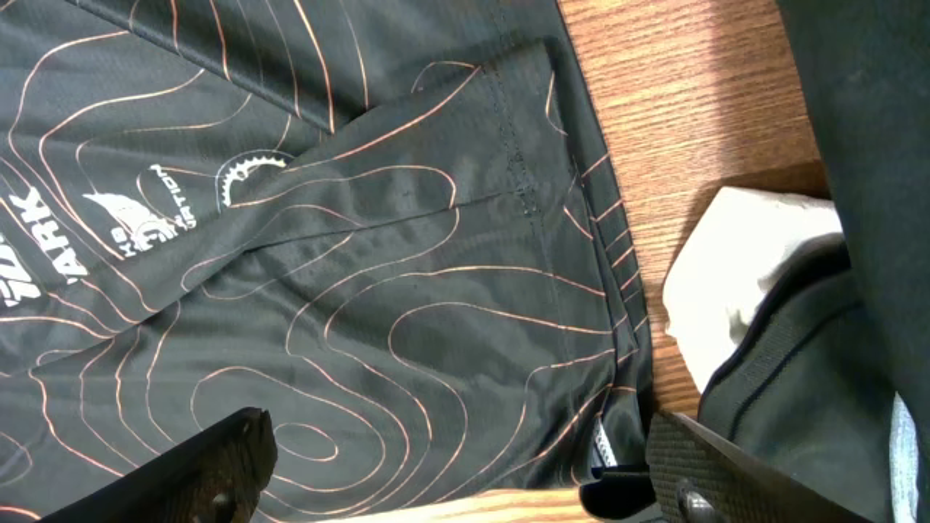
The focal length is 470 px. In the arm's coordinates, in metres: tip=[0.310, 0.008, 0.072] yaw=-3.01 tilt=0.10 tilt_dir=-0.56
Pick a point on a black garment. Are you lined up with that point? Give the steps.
Black garment: at (317, 244)
Where the gripper would land: (478, 273)
Error right in the image ≈ -0.060 m
Error up in the image ≈ 0.009 m
Image right, in the arm's axes = (cos(yaw), sin(yaw)) = (cos(-3.01), sin(-3.01)) = (-0.991, -0.131)
Image up, in the arm's axes = (-sin(yaw), cos(yaw)) = (0.131, -0.991)
Move = error right · image right + error up · image up = -0.060 · (-0.991, -0.131) + 0.009 · (0.131, -0.991) = (0.061, -0.001) m
Goal = tip + move = (0.310, 0.008) + (0.061, -0.001) = (0.371, 0.007) m
Length of the move = √(0.061² + (-0.001)²) = 0.061 m
Lined up (within 0.02 m)? 0.061 ≥ 0.02, so no
